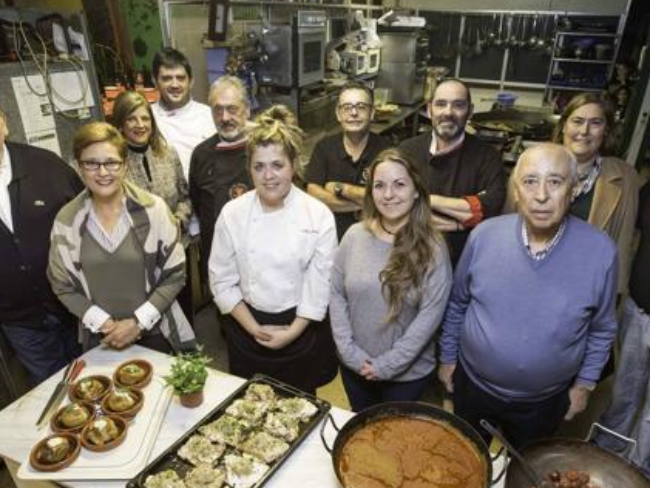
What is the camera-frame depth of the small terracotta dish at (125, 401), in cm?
160.9
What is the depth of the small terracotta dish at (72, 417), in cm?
155.1
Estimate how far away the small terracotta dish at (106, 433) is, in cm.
148.3
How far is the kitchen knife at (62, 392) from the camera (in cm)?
169.6
